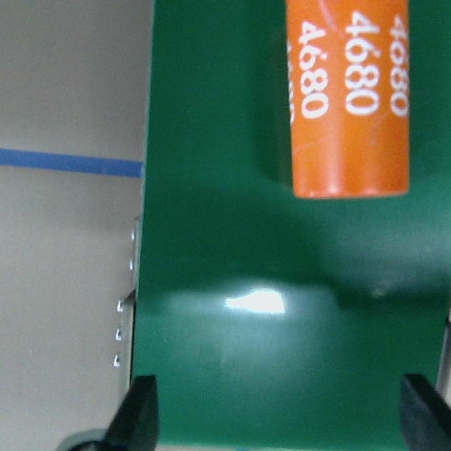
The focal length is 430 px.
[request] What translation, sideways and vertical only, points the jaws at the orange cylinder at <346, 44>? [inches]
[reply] right 1.0 in, up 4.9 in
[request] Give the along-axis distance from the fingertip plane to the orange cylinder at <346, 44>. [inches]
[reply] 0.5 in
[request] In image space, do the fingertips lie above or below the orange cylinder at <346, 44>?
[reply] below
